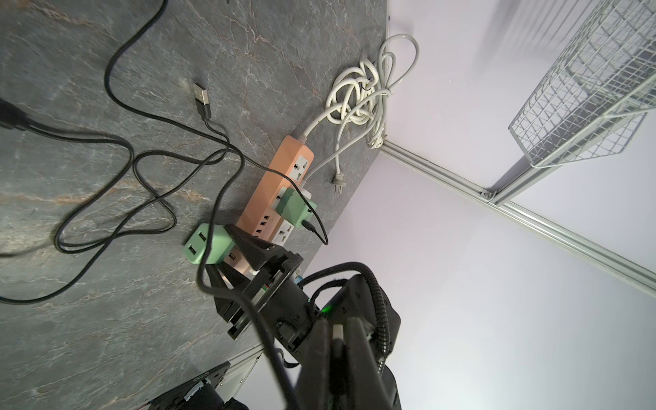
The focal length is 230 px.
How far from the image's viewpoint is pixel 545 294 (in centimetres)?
66.6

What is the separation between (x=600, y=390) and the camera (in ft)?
1.954

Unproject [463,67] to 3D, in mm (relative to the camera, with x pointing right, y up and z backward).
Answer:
(264, 251, -459)

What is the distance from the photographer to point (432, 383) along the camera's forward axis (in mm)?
659

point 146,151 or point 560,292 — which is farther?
point 560,292

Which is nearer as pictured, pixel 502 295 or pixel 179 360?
pixel 179 360

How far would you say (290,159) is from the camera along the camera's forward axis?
1.058 feet

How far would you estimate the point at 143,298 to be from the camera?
0.258 meters

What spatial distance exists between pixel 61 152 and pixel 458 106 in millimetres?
642

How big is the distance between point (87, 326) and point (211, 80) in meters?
0.248

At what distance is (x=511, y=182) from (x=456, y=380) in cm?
53.9

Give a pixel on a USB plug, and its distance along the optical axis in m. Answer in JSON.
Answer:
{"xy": [337, 335], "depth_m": 0.083}

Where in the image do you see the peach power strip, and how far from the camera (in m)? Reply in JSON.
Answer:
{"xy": [284, 185], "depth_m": 0.331}

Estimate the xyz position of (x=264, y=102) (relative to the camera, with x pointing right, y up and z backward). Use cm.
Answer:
(-7.7, 10.9, -27.0)

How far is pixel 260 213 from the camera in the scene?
1.063 feet

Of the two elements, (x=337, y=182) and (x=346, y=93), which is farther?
(x=337, y=182)

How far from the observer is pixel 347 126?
19.35 inches

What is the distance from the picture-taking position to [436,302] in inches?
27.83

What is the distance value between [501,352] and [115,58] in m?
0.935
